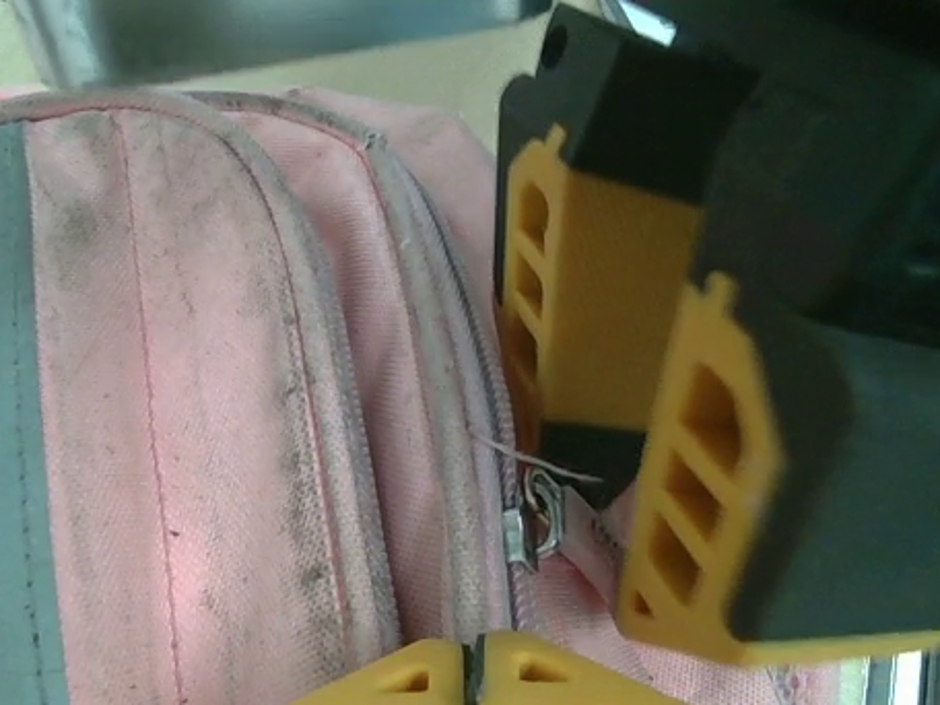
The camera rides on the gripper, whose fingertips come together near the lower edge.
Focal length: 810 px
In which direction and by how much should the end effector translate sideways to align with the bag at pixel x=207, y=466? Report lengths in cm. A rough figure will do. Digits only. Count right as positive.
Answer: -4
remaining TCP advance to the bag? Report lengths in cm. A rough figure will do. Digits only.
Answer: 3
